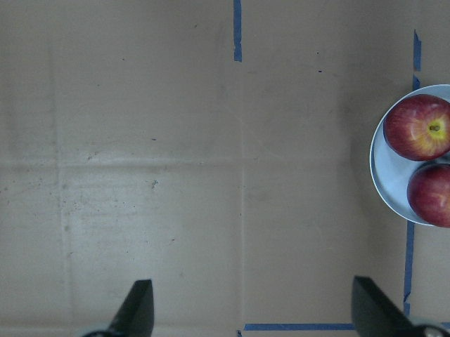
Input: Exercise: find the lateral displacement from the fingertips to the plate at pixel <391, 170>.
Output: 20.1 cm right.
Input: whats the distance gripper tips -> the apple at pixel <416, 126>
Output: 30.1 cm.
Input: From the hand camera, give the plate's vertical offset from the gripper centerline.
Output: 2.9 cm up.
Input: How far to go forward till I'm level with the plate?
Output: 27.2 cm.
